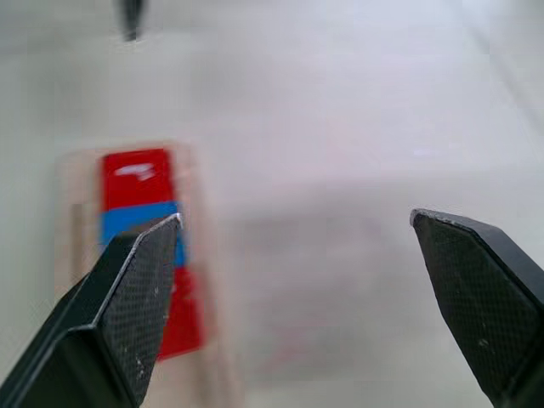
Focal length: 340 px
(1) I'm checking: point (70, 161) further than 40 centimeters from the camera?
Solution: No
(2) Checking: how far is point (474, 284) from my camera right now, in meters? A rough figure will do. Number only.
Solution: 0.07
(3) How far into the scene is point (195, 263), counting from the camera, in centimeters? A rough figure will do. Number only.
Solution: 14
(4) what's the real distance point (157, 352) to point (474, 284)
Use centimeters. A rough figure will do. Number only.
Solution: 7
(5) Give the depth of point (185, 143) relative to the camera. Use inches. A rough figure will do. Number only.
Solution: 7
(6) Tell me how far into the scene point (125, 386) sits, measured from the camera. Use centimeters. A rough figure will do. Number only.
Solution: 6
